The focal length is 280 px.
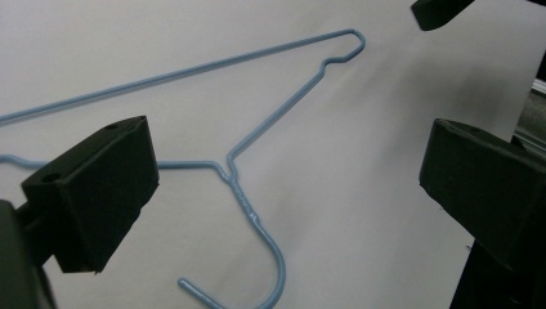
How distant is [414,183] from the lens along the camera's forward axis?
211 mm

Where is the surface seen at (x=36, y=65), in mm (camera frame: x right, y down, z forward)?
(-206, -78, 241)

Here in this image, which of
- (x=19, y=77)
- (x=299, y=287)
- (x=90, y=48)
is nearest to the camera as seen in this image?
(x=299, y=287)

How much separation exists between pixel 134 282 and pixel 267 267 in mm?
75

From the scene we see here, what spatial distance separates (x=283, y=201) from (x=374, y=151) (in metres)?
0.087

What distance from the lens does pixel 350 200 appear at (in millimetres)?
198

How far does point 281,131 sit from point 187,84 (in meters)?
0.095

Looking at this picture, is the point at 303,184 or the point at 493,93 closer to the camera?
the point at 303,184

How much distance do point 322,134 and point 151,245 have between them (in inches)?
5.80

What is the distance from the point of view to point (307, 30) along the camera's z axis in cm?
30.7

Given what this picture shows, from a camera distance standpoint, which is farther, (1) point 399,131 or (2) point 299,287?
(1) point 399,131

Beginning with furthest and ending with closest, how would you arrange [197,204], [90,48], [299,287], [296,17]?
[296,17] → [90,48] → [197,204] → [299,287]

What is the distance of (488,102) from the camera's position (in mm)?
270

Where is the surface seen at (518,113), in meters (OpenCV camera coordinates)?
(0.235, -0.039, 0.265)

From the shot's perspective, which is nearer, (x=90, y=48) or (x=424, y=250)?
(x=424, y=250)

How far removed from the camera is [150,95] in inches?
9.20

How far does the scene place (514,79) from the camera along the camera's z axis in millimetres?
293

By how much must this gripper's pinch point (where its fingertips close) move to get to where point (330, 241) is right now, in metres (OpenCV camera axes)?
(0.032, 0.061, 0.073)

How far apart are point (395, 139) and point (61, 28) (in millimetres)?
331

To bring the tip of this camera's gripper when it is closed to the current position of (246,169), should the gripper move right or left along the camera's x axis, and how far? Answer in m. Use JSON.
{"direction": "left", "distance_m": 0.024}

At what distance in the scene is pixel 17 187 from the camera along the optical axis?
0.591 ft

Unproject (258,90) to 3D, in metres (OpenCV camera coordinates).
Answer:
(-0.013, -0.057, 0.249)

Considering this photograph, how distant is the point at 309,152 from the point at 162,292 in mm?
135

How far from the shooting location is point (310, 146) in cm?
22.1

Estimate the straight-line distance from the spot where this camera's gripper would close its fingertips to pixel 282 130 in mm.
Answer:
120

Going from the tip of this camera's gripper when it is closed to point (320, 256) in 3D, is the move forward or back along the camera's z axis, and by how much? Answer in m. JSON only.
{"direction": "forward", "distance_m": 0.066}

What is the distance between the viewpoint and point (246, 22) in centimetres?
30.4
